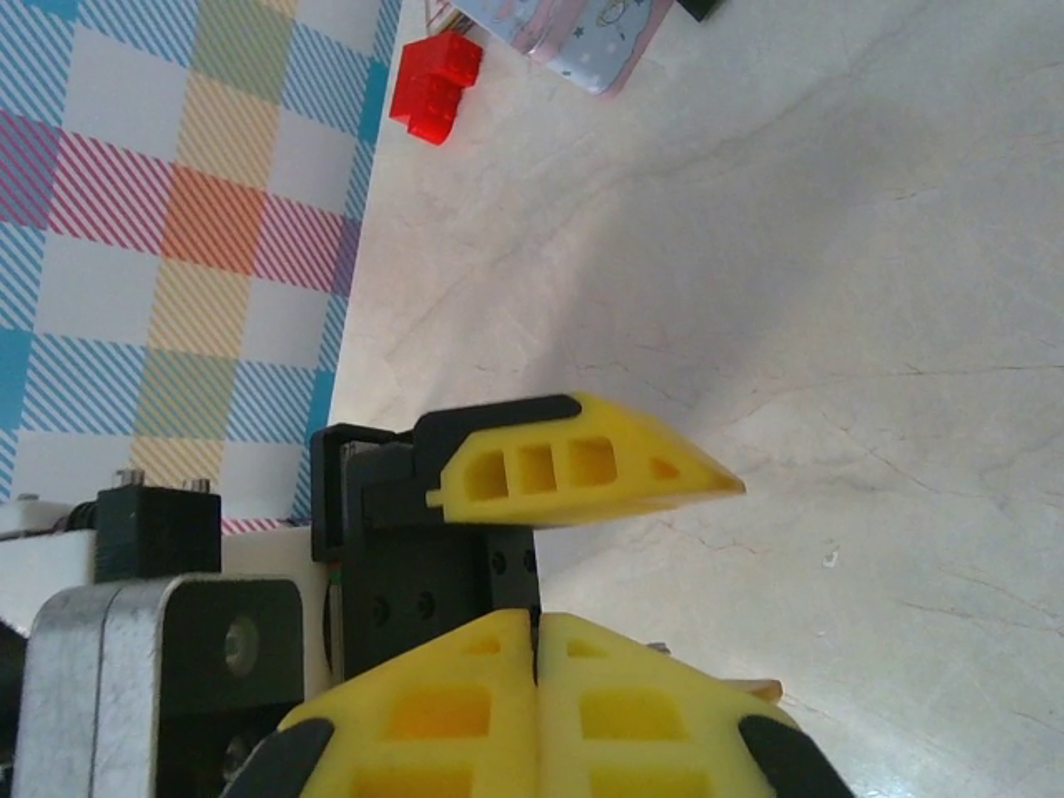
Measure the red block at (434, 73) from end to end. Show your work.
Physical size ~ 8.3 cm
Endpoints: (407, 128), (455, 33)
Apparent size = sqrt((455 - 407)**2 + (128 - 33)**2) = 106 px
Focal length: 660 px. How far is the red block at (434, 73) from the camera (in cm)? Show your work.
Depth = focal length * physical size / apparent size = 660 * 8.3 / 106 = 51.7 cm
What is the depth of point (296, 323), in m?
0.711
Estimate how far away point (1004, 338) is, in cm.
26.0
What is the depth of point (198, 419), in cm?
66.2
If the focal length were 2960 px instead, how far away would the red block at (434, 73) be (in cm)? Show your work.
Depth = focal length * physical size / apparent size = 2960 * 8.3 / 106 = 231.8 cm
